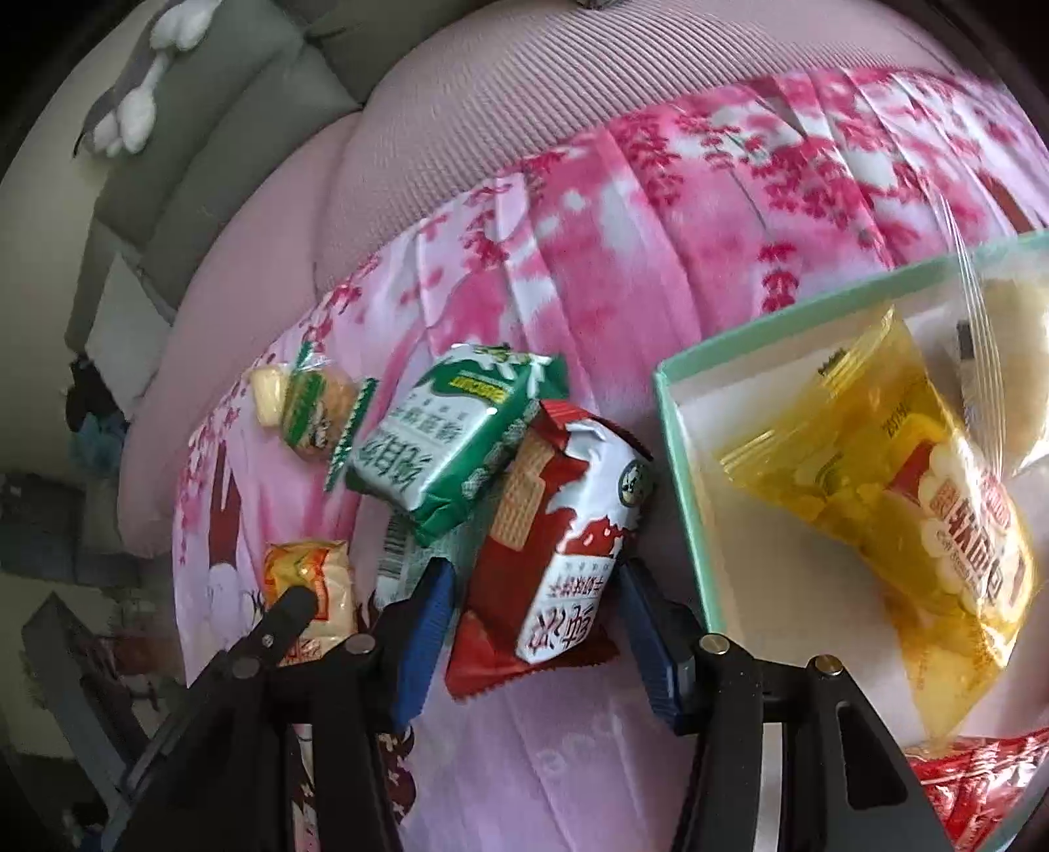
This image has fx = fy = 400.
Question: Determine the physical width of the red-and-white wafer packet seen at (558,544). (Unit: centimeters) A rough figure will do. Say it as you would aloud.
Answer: Four centimetres

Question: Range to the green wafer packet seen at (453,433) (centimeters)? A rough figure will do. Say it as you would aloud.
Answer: Twelve centimetres

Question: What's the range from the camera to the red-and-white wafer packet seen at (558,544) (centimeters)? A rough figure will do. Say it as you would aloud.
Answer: Ten centimetres

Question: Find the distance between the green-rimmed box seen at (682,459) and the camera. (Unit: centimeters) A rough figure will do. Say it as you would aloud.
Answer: Ten centimetres

